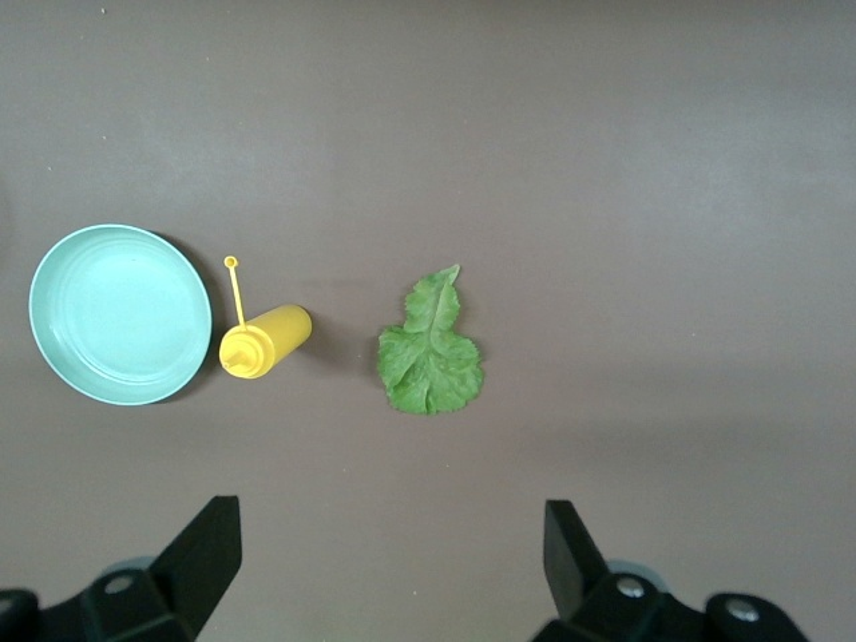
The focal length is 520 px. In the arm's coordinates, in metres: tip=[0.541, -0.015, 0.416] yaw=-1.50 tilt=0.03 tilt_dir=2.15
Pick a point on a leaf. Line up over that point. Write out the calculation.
Leaf: at (430, 368)
Spot straight below the gripper: (426, 330)
Error right in the picture ≈ 0.003 m
Error up in the picture ≈ -0.043 m
Picture right, in the arm's axes = (cos(yaw), sin(yaw)) = (cos(-1.50), sin(-1.50)) = (0.071, -0.997)
Picture up, in the arm's axes = (-sin(yaw), cos(yaw)) = (0.997, 0.071)
Move = error right * picture right + error up * picture up = 0.003 * (0.071, -0.997) + (-0.043) * (0.997, 0.071) = (-0.043, -0.006) m
Target = tip + move = (0.541, -0.015) + (-0.043, -0.006) = (0.498, -0.021) m
Distance to move = sqrt((-0.043)^2 + (-0.006)^2) = 0.043 m
Lined up before moving (within 0.02 m)? 0.043 >= 0.02, so no
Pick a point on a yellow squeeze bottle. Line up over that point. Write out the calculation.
Yellow squeeze bottle: at (260, 341)
Spot straight below the gripper: (426, 330)
Error right in the picture ≈ -0.137 m
Error up in the picture ≈ 0.010 m (as if seen from straight overhead; perspective puts the point's pixel below the landing spot)
Picture right, in the arm's axes = (cos(yaw), sin(yaw)) = (cos(-1.50), sin(-1.50)) = (0.071, -0.997)
Picture up, in the arm's axes = (-sin(yaw), cos(yaw)) = (0.997, 0.071)
Move = error right * picture right + error up * picture up = -0.137 * (0.071, -0.997) + 0.010 * (0.997, 0.071) = (0.000, 0.137) m
Target = tip + move = (0.541, -0.015) + (0.000, 0.137) = (0.541, 0.122) m
Distance to move = sqrt(0.000^2 + 0.137^2) = 0.137 m
Lined up before moving (within 0.02 m)? 0.137 >= 0.02, so no
